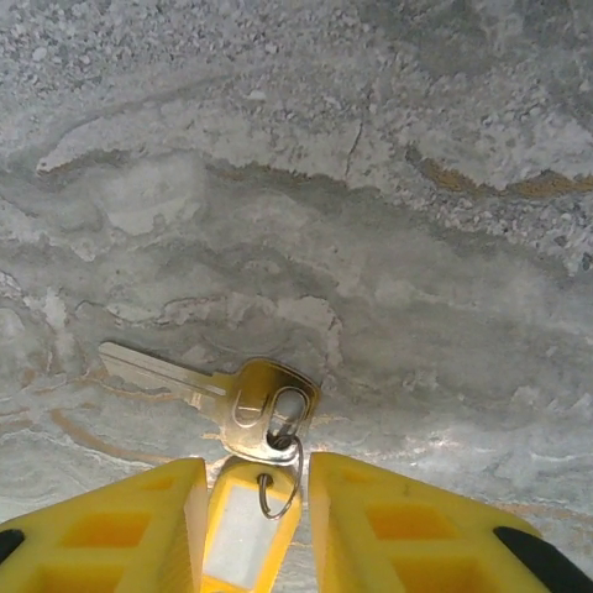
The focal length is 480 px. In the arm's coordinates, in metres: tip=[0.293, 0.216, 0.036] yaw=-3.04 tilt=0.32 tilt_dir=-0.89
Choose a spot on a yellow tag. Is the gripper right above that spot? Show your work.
Yellow tag: pixel (239, 544)
Going straight down, the gripper lands at: (273, 434)
Gap right in the picture ≈ -0.009 m
Gap up in the picture ≈ -0.029 m
Picture right, in the arm's axes = (cos(yaw), sin(yaw)) = (cos(-3.04), sin(-3.04)) = (-0.995, -0.101)
Picture up, in the arm's axes = (-sin(yaw), cos(yaw)) = (0.101, -0.995)
Move = gap right * picture right + gap up * picture up = -0.009 * (-0.995, -0.101) + (-0.029) * (0.101, -0.995) = (0.006, 0.030) m
Target = tip + move = (0.293, 0.216) + (0.006, 0.030) = (0.299, 0.246) m
Length of the move = sqrt(0.006^2 + 0.030^2) = 0.031 m
Lined up (within 0.02 m)? 0.031 >= 0.02, so no
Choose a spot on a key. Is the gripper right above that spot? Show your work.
Key: pixel (227, 395)
Going straight down, the gripper lands at: (273, 434)
Gap right in the picture ≈ -0.011 m
Gap up in the picture ≈ 0.009 m
Picture right, in the arm's axes = (cos(yaw), sin(yaw)) = (cos(-3.04), sin(-3.04)) = (-0.995, -0.101)
Picture up, in the arm's axes = (-sin(yaw), cos(yaw)) = (0.101, -0.995)
Move = gap right * picture right + gap up * picture up = -0.011 * (-0.995, -0.101) + 0.009 * (0.101, -0.995) = (0.012, -0.008) m
Target = tip + move = (0.293, 0.216) + (0.012, -0.008) = (0.305, 0.208) m
Length of the move = sqrt(0.012^2 + (-0.008)^2) = 0.014 m
Lined up (within 0.02 m)? 0.014 < 0.02, so yes
